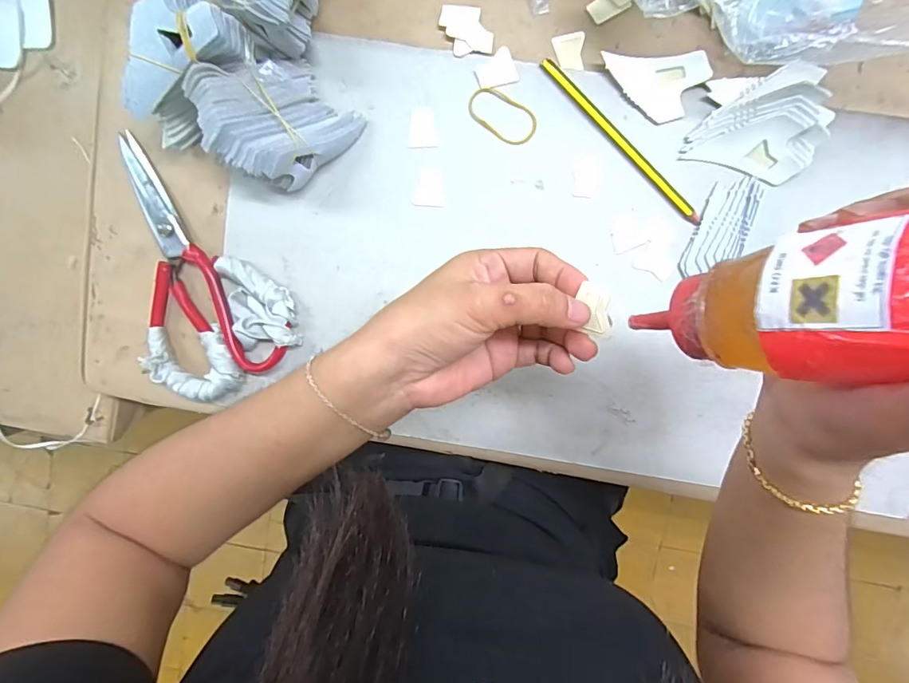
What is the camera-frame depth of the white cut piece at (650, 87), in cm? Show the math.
Opposite edges: (609, 74), (713, 72)
Actual size across the line of sight ≈ 7.7 cm
Size in pixels = √((713 - 609)² + (74 - 72)²) = 104 px
Focal length ≈ 470 px
Depth = focal length · actual size / size in pixels = 470 · 7.7 / 104 = 34.8 cm
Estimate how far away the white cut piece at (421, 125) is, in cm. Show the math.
Opposite edges: (422, 106), (422, 148)
Actual size across the line of sight ≈ 3.3 cm
Size in pixels = 148 - 106 = 42 px
Depth = focal length · actual size / size in pixels = 470 · 3.3 / 42 = 36.9 cm
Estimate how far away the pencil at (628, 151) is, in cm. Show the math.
Opposite edges: (543, 60), (698, 223)
Actual size across the line of sight ≈ 17.0 cm
Size in pixels = √((698 - 543)² + (223 - 60)²) = 225 px
Depth = focal length · actual size / size in pixels = 470 · 17.0 / 225 = 35.5 cm
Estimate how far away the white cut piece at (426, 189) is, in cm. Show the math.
Opposite edges: (428, 166), (428, 207)
Actual size across the line of sight ≈ 3.2 cm
Size in pixels = 207 - 166 = 41 px
Depth = focal length · actual size / size in pixels = 470 · 3.2 / 41 = 36.7 cm
